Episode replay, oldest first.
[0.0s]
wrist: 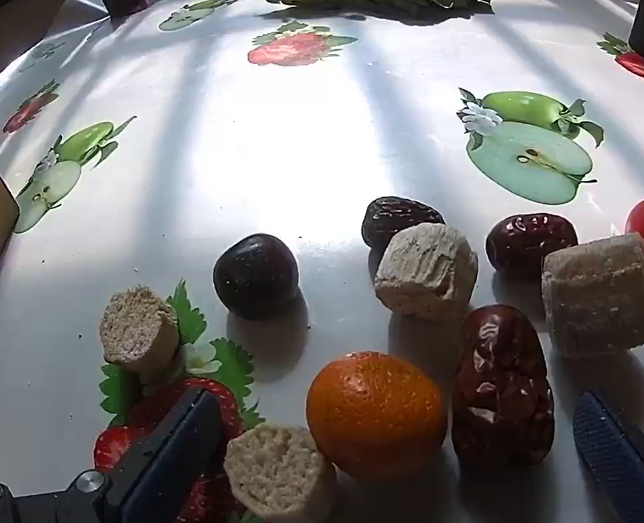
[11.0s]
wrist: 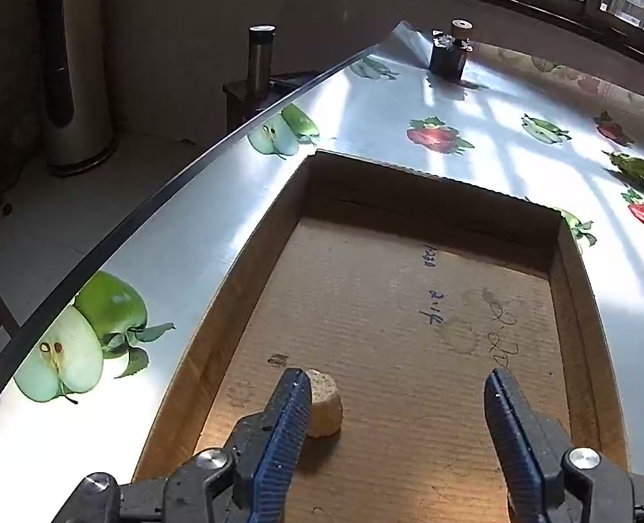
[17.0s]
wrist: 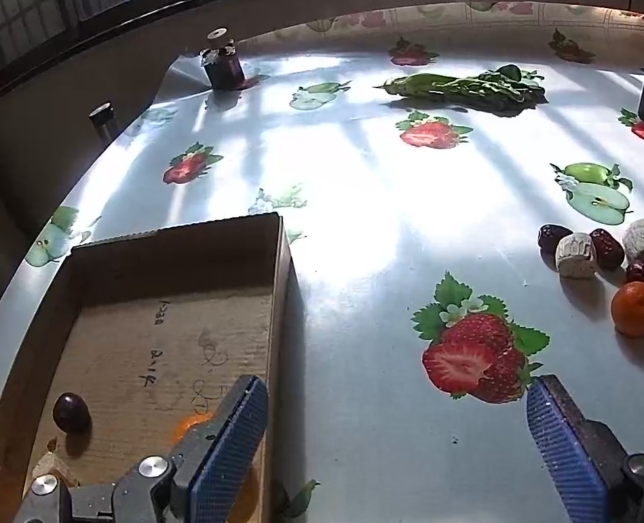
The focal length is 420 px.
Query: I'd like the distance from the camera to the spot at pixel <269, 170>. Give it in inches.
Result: 15.9
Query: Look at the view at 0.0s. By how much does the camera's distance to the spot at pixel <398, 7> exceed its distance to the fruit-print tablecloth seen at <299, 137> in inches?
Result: 4.0
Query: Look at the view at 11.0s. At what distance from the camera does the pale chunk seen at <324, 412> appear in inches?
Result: 7.0
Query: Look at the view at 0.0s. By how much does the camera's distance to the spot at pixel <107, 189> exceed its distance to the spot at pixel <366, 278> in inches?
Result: 2.2
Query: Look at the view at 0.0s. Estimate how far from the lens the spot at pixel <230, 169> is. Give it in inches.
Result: 7.2
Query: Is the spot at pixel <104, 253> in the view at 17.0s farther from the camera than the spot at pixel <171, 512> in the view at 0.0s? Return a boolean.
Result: true
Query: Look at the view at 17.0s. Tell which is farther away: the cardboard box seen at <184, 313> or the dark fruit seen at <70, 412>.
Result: cardboard box
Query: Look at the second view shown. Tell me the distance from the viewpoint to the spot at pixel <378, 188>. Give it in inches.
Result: 12.1
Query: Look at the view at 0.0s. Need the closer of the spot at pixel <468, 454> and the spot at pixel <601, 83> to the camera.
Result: spot at pixel <468, 454>
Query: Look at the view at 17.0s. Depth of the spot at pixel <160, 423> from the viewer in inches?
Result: 8.9
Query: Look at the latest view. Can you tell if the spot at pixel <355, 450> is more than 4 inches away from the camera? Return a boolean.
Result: true
